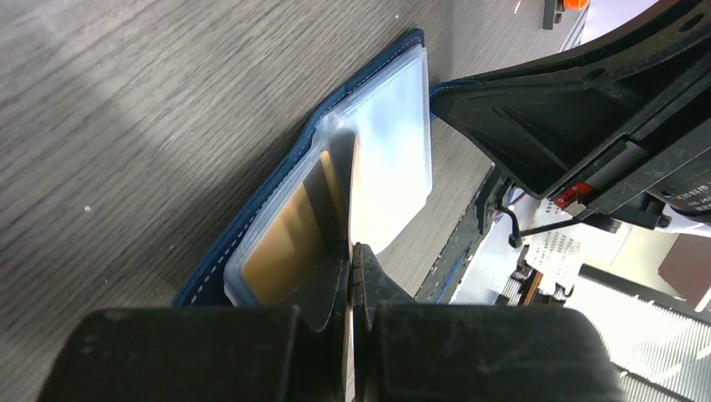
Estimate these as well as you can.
[request] The point at (152,248) — depth?
[reply] The camera is separated from the point at (152,248) by 101 mm.
[request] How do the sleeve at (286,243) and the point at (442,131) compare, which is closer to the camera?
[reply] The nearer to the camera, of the sleeve at (286,243) and the point at (442,131), is the sleeve at (286,243).
[request] How far from the camera would you say the sleeves at (390,142) is?
[reply] From the viewpoint of this photo, the sleeves at (390,142) is 169 mm away.
